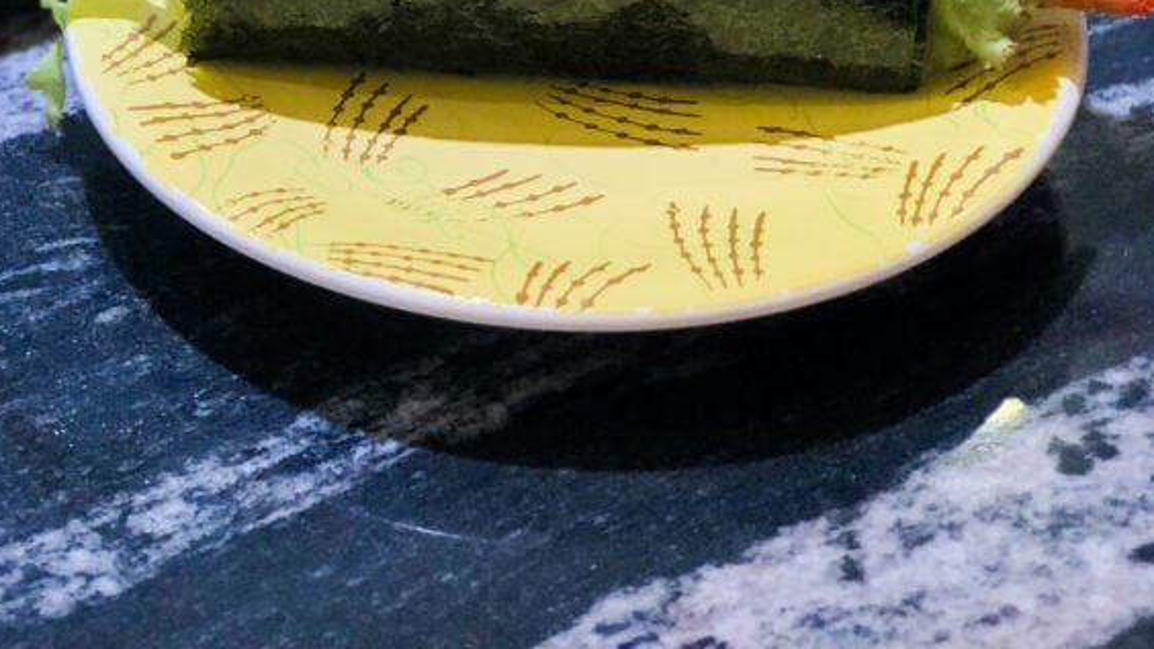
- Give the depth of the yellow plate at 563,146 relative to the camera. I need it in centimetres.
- 49.7 centimetres
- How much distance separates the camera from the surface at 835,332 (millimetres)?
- 489 millimetres
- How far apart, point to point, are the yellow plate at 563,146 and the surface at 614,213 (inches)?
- 0.7 inches
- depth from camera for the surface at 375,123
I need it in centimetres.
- 50.1 centimetres
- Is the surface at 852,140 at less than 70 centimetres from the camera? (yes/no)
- yes
